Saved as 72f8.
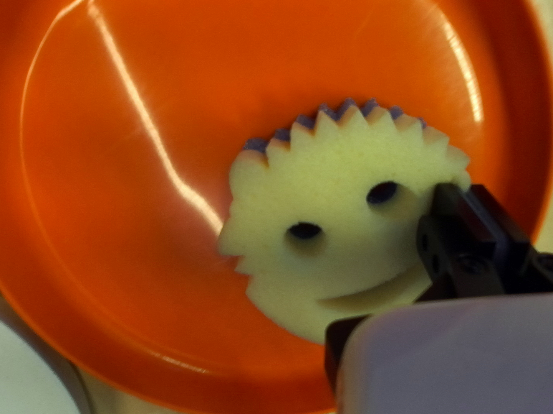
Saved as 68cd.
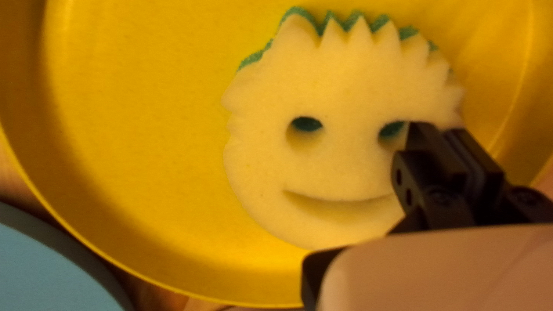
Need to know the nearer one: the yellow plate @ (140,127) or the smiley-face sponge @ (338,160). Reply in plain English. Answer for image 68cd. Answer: It looks like the smiley-face sponge is nearer.
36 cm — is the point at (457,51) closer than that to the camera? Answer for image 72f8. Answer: yes
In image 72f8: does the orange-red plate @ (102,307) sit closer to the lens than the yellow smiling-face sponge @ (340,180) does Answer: no
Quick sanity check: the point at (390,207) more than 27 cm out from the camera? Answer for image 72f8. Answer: no
